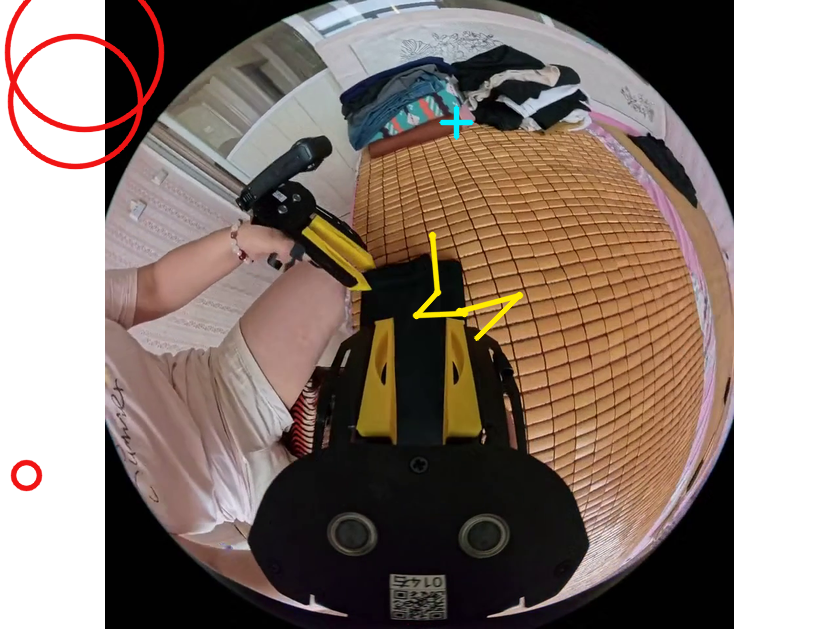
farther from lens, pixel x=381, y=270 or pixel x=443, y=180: pixel x=443, y=180
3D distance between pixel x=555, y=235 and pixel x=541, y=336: 0.175m
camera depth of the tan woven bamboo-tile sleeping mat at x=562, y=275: 0.221m
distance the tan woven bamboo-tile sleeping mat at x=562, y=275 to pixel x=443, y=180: 0.299m
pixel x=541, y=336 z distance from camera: 0.214m
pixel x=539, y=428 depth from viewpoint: 0.189m
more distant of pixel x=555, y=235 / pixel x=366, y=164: pixel x=366, y=164
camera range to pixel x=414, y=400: 0.228m
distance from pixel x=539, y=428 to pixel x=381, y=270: 0.324m
